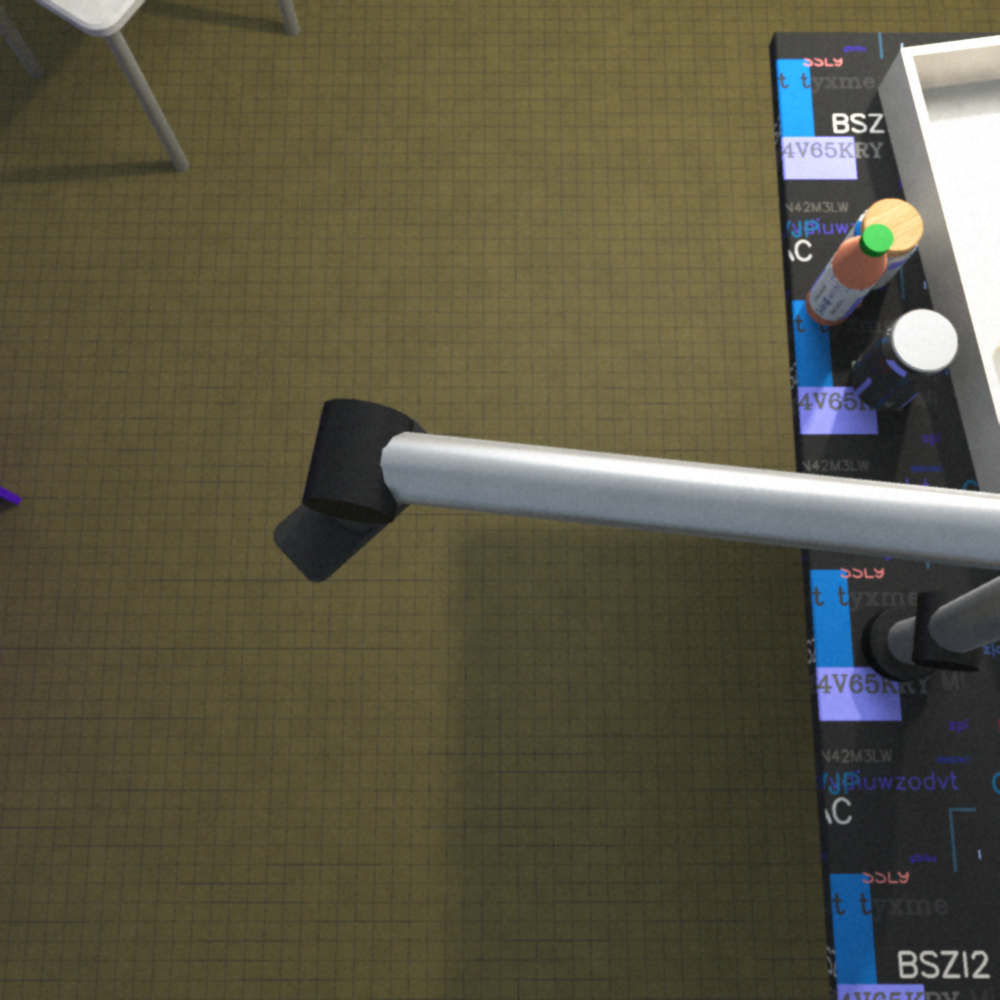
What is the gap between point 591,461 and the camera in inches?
25.47

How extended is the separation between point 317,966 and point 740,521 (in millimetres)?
1532

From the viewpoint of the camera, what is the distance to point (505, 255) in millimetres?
2165

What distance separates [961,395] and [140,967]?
160.2cm

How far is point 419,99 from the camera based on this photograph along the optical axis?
7.359 ft

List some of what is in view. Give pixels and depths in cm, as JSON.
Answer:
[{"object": "bottle", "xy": [849, 275], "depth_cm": 109.6}]

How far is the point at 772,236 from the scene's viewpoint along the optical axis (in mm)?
2178

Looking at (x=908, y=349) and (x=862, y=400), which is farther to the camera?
(x=862, y=400)

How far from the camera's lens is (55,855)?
74.92 inches

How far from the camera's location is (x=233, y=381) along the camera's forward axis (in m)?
2.102

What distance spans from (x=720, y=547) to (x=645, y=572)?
0.493ft

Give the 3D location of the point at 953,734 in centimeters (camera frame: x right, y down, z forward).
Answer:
(46.5, 24.0, 110.9)

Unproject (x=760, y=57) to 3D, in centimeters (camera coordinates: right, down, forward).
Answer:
(54.6, -92.8, 227.0)

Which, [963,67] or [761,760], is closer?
[963,67]

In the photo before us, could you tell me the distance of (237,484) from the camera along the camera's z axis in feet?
6.745

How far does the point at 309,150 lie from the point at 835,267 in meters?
1.410

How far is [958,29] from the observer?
2.288 meters

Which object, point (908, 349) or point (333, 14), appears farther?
point (333, 14)
